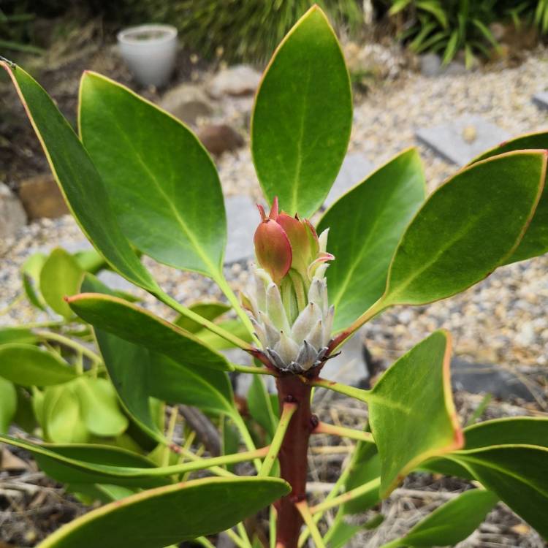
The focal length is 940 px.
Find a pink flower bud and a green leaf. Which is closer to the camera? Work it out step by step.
Pink flower bud: at (272, 245), depth ~ 43.5 cm
Green leaf: at (302, 117), depth ~ 48.0 cm
Comparison: 43.5 < 48.0
Closer to the camera: pink flower bud
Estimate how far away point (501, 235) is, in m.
0.428
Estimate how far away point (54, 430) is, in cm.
56.2
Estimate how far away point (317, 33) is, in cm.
46.7
